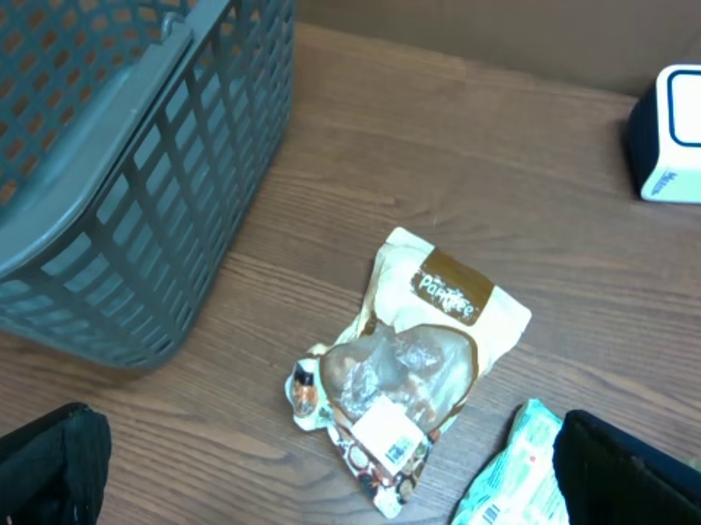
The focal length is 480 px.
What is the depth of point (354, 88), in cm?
61.1
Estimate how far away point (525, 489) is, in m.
0.365
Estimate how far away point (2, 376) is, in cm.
43.6
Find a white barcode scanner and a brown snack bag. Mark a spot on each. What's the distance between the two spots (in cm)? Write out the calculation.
White barcode scanner: at (687, 124), depth ~ 47.7 cm
Brown snack bag: at (378, 387), depth ~ 38.9 cm
Difference in the image plane ~ 40.4 cm
Depth difference = 47.7 - 38.9 = 8.8 cm
Straight-line distance = sqrt(difference in the image plane**2 + depth difference**2) = sqrt(40.4**2 + 8.8**2) = 41.3 cm
